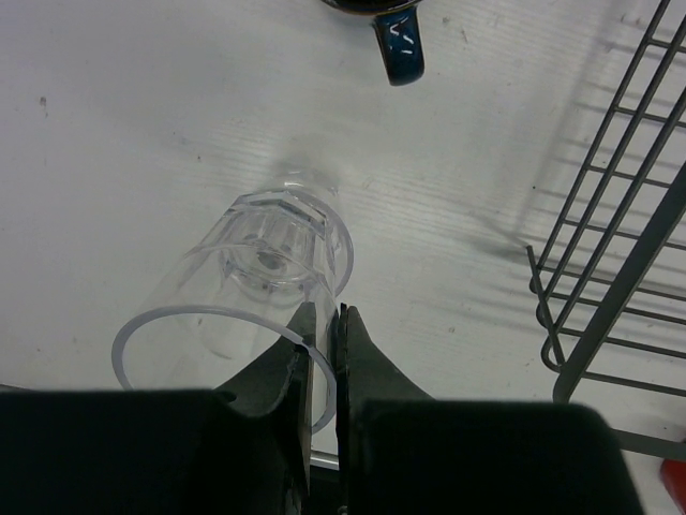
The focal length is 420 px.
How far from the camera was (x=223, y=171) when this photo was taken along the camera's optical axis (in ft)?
0.800

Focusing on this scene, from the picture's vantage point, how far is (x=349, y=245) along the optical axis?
0.261m

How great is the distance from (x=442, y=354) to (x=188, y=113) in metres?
0.227

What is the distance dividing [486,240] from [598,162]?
7.5 centimetres

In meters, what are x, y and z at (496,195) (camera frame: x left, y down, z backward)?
(-0.087, -0.038, -0.246)

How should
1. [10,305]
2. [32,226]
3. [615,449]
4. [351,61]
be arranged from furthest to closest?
[10,305] → [32,226] → [351,61] → [615,449]

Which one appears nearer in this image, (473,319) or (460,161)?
(460,161)

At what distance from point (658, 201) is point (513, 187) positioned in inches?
3.44

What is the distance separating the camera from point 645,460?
0.345 m

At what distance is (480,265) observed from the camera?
10.52 inches

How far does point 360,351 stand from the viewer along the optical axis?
10.2cm

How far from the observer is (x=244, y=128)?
0.232 meters

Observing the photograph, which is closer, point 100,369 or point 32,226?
point 32,226

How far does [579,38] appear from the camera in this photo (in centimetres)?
20.7

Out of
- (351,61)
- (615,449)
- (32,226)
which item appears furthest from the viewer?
(32,226)

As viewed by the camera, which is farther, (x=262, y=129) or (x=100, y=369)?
(x=100, y=369)

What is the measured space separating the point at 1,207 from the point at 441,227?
274mm

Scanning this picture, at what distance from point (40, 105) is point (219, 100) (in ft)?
0.332

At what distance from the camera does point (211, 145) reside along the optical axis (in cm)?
23.7

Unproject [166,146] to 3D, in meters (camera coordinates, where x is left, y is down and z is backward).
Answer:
(0.105, -0.066, -0.238)

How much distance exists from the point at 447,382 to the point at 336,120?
0.204 metres

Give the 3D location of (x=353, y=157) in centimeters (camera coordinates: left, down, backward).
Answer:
(-0.2, -5.9, -23.8)

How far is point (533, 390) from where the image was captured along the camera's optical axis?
313mm
